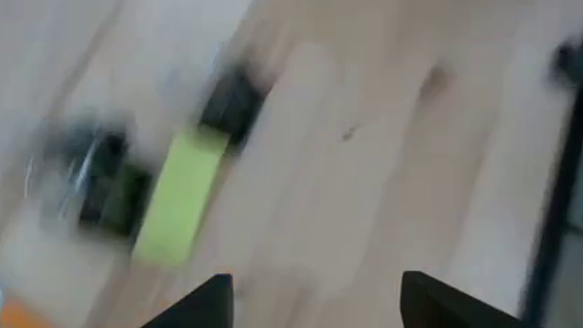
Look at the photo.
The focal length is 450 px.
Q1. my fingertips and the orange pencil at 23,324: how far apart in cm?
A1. 10.5 cm

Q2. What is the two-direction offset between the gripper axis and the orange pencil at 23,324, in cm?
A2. left 9.4 cm, down 3.3 cm

